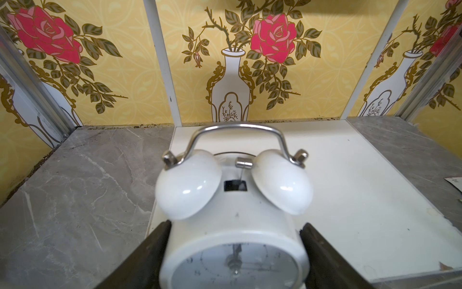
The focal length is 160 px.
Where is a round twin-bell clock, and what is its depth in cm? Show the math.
Location: (228, 198)
Endpoints: (158, 205), (308, 205)
Span in pixels = 308 − 158 = 150 px
True span ≈ 6.9 cm
Distance from the camera = focal length × true span ÷ span in pixels = 160 × 6.9 ÷ 150 = 7.4 cm
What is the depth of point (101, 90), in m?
0.471
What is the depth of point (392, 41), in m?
0.472
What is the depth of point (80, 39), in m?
0.393
